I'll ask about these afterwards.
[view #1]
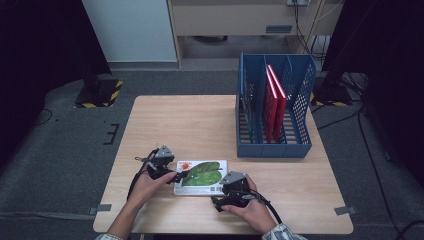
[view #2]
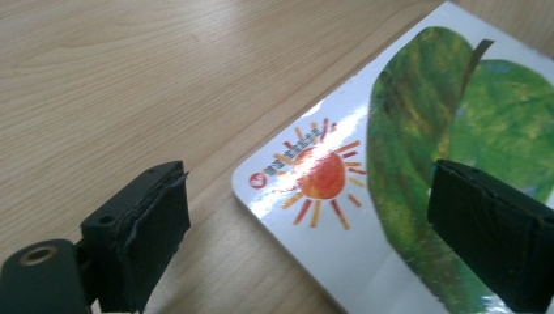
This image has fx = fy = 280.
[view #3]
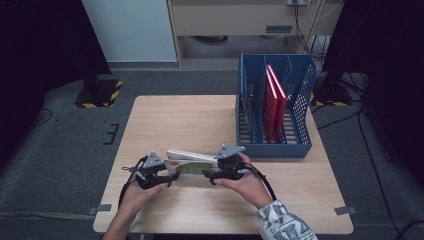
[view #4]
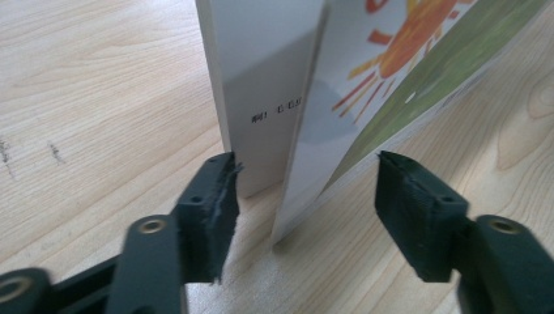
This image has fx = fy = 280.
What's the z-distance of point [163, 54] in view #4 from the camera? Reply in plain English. It's about 19.8 cm away.
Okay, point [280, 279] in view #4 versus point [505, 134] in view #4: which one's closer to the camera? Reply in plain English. Point [280, 279] in view #4.
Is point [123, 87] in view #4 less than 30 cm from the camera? yes
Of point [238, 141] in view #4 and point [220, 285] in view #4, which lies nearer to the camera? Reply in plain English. Point [238, 141] in view #4 is in front.
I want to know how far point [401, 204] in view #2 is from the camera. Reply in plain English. The camera is 11.5 cm from point [401, 204] in view #2.
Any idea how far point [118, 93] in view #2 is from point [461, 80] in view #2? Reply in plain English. Roughly 17.3 cm.
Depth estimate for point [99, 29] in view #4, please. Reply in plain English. Approximately 20.7 cm.
